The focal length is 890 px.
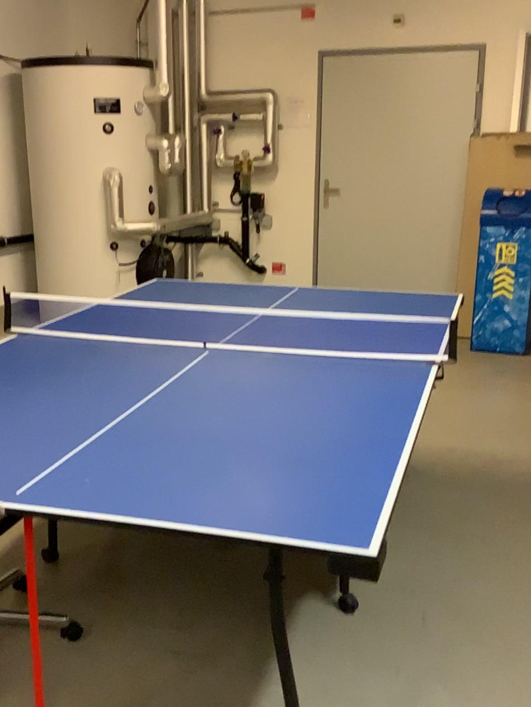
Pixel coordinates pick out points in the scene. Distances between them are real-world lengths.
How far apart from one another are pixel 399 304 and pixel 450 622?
1.25 metres

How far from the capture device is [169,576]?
3.02m

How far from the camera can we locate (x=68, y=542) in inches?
127

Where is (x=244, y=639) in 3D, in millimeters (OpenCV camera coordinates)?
(-63, 862, 2652)

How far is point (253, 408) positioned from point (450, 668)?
94 cm

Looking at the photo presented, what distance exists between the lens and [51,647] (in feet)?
8.35

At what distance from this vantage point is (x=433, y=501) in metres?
3.63

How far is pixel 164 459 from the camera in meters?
1.99

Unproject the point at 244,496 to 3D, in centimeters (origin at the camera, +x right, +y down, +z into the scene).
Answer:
(-4, 29, 180)

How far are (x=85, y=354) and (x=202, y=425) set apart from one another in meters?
0.82

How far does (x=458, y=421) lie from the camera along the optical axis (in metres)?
4.63

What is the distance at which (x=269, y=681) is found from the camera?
2445 mm

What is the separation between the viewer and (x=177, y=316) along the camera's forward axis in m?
3.10

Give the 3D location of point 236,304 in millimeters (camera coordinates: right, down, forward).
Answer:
(-102, -171, 3094)

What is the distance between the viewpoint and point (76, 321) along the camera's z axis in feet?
10.4
